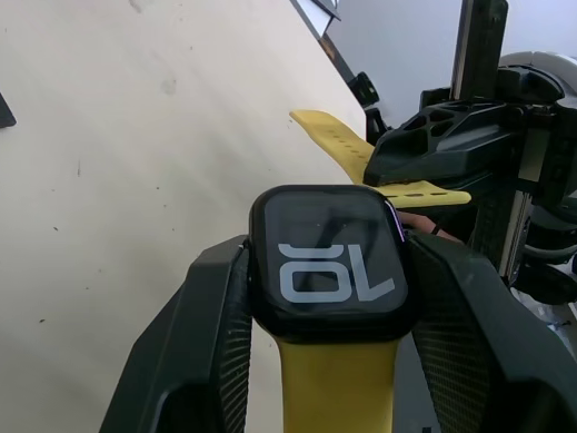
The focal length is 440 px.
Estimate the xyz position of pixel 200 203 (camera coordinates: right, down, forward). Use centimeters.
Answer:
(-4.3, -0.6, 21.2)

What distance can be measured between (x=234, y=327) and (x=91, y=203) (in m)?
0.110

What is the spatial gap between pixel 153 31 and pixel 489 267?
24.0 centimetres

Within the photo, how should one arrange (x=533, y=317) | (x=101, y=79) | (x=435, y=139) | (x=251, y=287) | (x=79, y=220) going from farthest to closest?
1. (x=101, y=79)
2. (x=79, y=220)
3. (x=435, y=139)
4. (x=251, y=287)
5. (x=533, y=317)

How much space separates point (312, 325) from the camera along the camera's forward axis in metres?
0.082

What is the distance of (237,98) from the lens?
298 mm

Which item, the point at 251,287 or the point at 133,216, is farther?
the point at 133,216

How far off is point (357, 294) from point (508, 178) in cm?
9.1

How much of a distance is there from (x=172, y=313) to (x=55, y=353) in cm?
7.6

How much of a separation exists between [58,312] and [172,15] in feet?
0.714

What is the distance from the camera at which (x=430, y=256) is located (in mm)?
84

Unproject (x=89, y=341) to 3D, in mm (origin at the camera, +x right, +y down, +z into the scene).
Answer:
(-61, 38, 134)

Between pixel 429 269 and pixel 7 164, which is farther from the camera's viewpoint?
pixel 7 164

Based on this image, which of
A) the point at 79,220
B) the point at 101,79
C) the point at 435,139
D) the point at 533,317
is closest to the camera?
the point at 533,317

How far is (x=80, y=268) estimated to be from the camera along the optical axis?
0.143 metres

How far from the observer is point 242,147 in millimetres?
272

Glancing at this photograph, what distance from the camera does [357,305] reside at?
0.084 metres

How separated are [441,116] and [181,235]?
0.383 ft

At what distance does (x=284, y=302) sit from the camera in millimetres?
83

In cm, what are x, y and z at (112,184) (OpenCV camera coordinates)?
(-7.0, -1.3, 17.2)

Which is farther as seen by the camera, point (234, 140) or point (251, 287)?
point (234, 140)

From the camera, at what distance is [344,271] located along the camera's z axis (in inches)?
3.51

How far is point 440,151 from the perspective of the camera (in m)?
0.117
